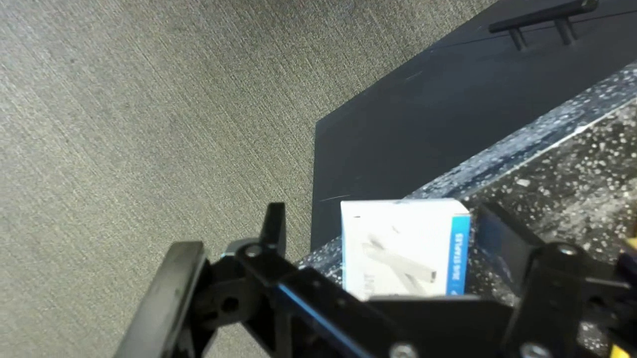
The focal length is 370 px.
distance point x=133, y=198 to point x=100, y=169 (millimeters): 121
distance point x=292, y=133 to point x=602, y=286 (millimeters): 926
distance point x=188, y=273 to point x=30, y=127 (millimeters): 1209
point x=30, y=127 vs point x=336, y=213 farther: point x=30, y=127
closer: point x=100, y=169 or point x=188, y=273: point x=188, y=273
